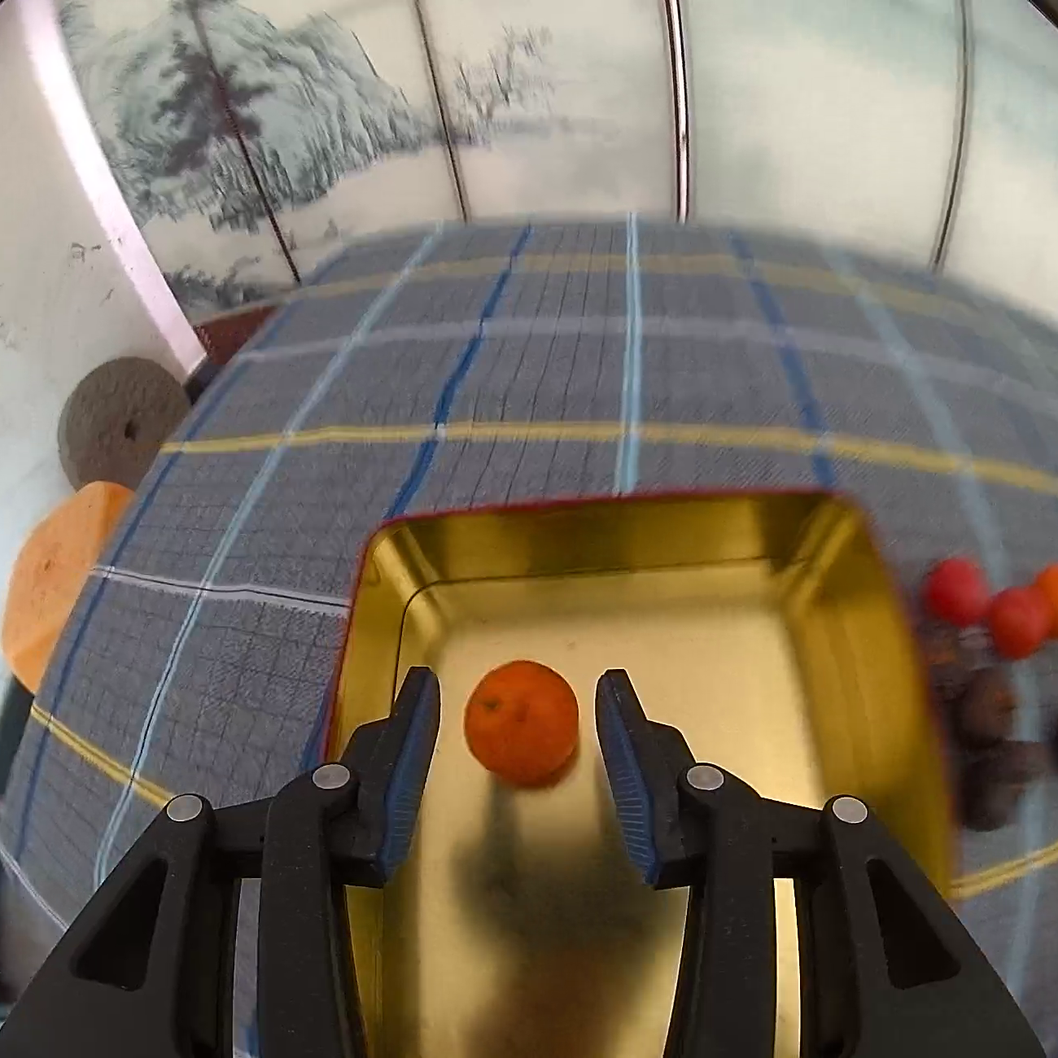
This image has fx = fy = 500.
the orange mandarin at (522, 723) how wide
A: 54 mm
B: 37 mm
C: 80 mm
B
Let me know the depth of the gold tin tray at (863, 652).
A: 143 mm
B: 226 mm
A
